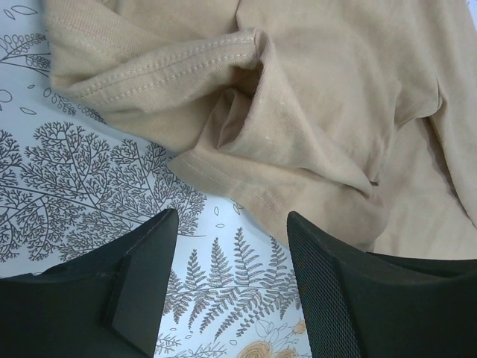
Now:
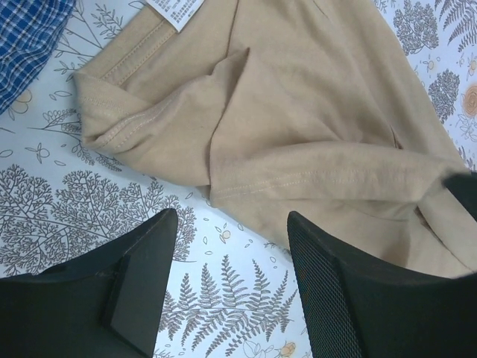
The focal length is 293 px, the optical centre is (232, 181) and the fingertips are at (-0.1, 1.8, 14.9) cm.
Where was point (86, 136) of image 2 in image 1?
[57, 74]
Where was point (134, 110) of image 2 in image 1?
[126, 42]
